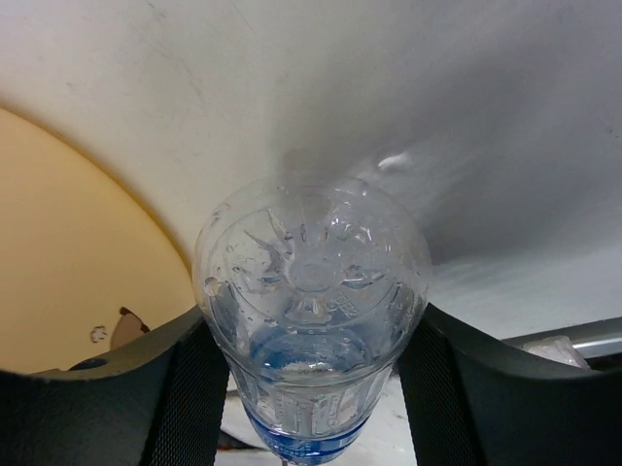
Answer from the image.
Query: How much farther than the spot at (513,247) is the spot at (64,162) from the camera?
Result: 38 millimetres.
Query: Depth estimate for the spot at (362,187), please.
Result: 130 millimetres.
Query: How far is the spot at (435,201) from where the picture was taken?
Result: 124 millimetres.
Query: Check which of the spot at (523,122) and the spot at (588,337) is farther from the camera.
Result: The spot at (588,337).
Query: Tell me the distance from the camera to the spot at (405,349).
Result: 124 millimetres.
